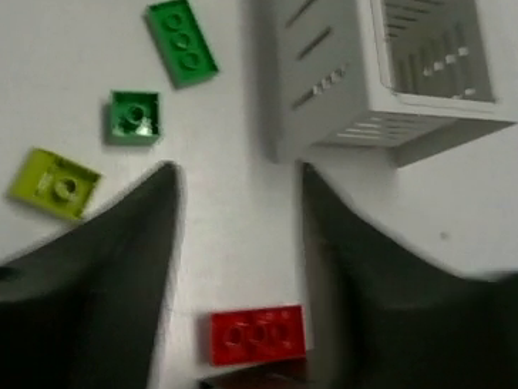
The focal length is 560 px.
Side to side, the width of the yellow-green lego seen at [53, 184] is about 44 millimeters.
